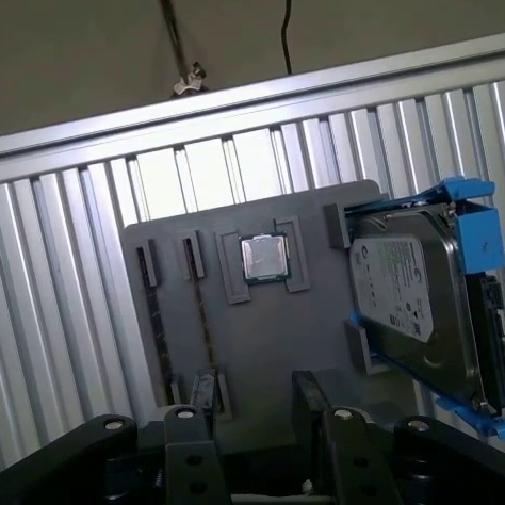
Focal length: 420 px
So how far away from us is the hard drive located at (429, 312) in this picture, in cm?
It's about 21.5 centimetres away.
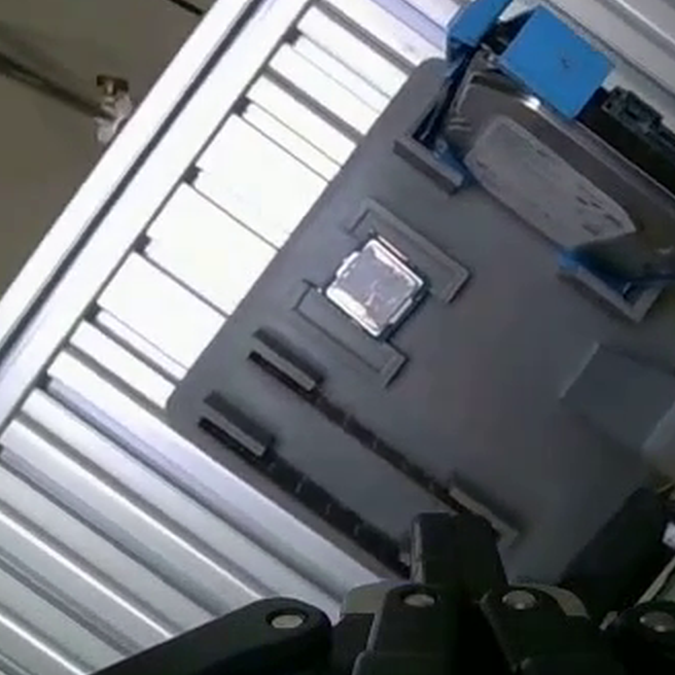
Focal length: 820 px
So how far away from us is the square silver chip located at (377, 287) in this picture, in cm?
It's about 35.6 centimetres away.
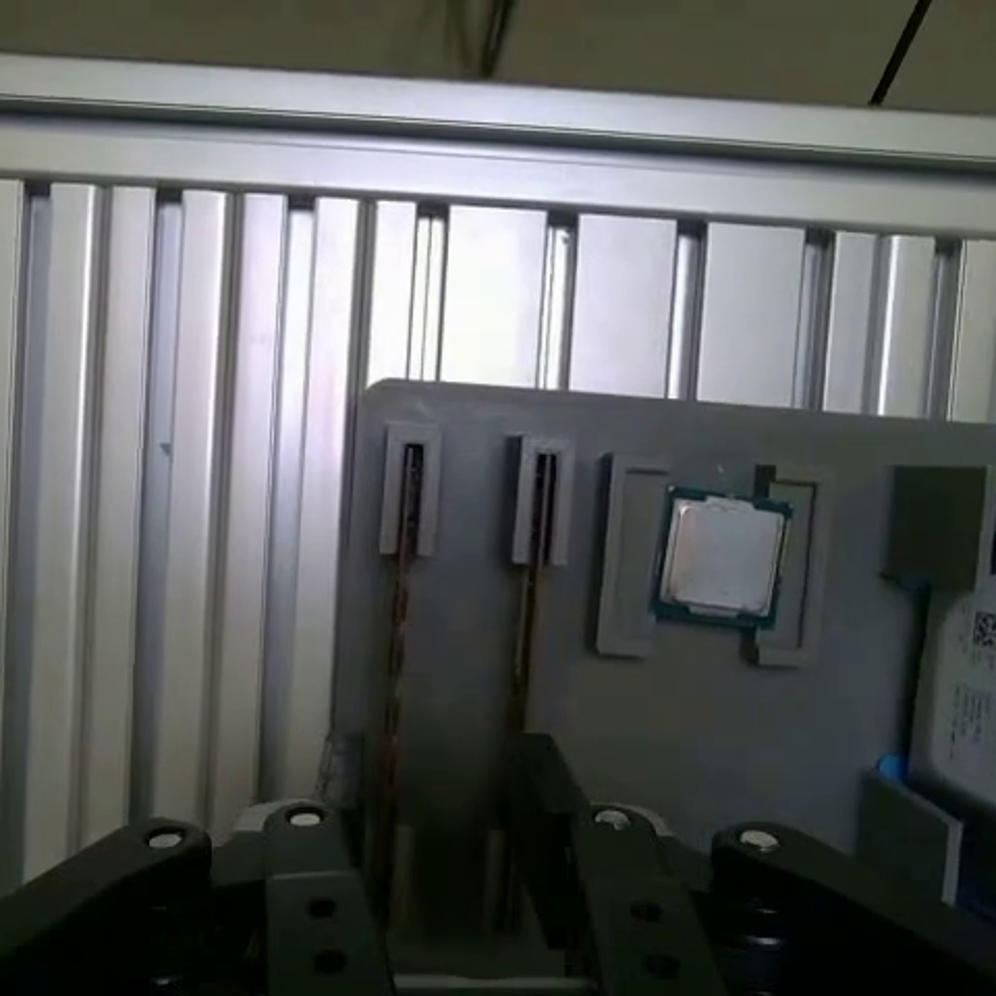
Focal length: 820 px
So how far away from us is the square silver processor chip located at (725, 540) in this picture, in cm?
It's about 22.9 centimetres away.
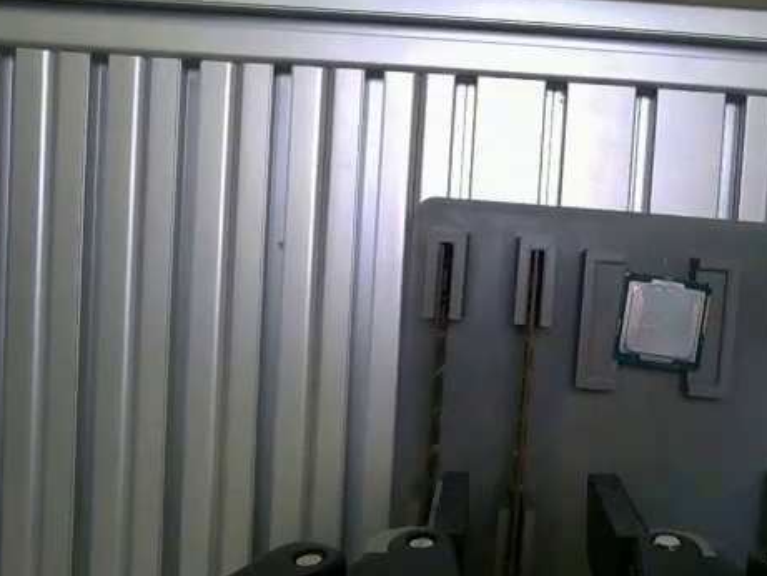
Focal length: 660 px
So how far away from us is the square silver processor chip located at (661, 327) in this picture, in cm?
It's about 26.7 centimetres away.
